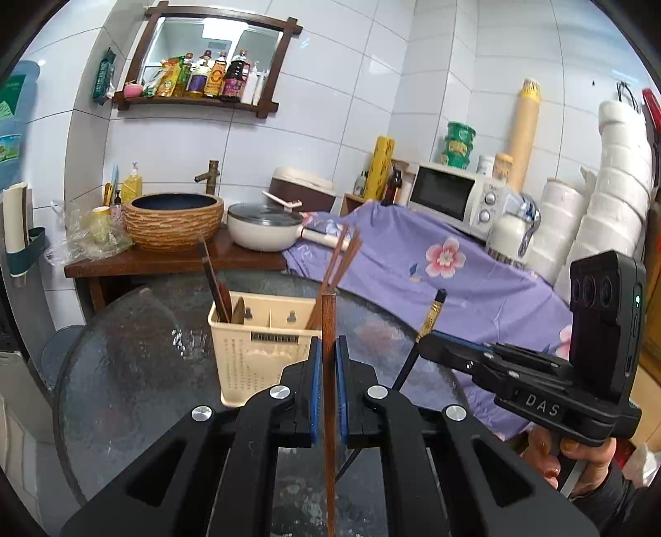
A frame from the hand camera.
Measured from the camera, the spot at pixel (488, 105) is 96.0 centimeters away.
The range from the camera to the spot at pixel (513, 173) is 82.1 centimeters.
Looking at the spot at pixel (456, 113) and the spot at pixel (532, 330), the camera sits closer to the spot at pixel (532, 330).
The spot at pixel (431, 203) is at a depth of 103.6 centimeters.
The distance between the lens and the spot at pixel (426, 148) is 111.6 centimeters.
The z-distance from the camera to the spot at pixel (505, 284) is 66.1 centimeters.
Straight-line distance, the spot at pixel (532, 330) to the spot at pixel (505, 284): 17.3 centimeters.
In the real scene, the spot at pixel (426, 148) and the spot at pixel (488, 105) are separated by 51.8 centimeters, point to point.
